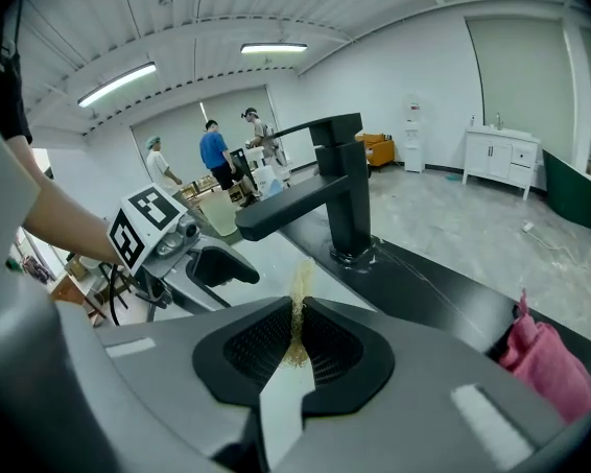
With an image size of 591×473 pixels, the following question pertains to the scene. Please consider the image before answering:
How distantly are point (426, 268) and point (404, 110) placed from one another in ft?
10.43

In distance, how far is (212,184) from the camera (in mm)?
3504

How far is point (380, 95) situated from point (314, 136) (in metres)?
3.57

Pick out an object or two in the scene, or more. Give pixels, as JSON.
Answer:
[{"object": "thin tan sponge cloth", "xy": [300, 305]}]

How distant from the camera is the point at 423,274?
6.42 inches

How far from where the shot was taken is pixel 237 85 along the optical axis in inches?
106.47

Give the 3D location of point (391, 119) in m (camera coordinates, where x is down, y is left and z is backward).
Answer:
(-2.196, -1.828, -2.233)

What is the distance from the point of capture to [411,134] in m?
1.90

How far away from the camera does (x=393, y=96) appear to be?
191.0 cm

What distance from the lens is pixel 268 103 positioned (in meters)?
3.30

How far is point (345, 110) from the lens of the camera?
2.86 m

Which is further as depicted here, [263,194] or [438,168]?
[438,168]

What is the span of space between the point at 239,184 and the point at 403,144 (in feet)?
10.85

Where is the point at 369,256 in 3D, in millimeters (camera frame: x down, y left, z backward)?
(30, -104, -212)

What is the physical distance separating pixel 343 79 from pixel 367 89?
66.9 centimetres

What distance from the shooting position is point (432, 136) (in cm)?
179.9

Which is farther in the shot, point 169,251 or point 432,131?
point 432,131

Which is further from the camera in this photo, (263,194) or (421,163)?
(421,163)
